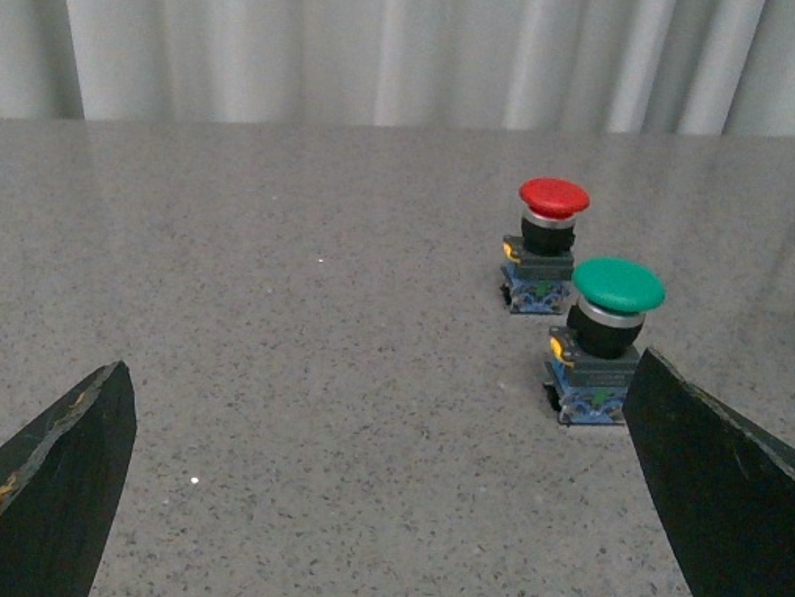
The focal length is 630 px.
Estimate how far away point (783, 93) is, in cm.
64.6
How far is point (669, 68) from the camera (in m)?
0.65
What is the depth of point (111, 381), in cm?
8.9
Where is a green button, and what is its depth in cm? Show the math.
Location: (618, 284)
Opposite edges: (575, 285), (662, 285)
Apparent span = 662 - 575 = 87 px
Actual span ≈ 3.6 cm
Depth = focal length * actual span / apparent span = 630 * 3.6 / 87 = 26.1 cm
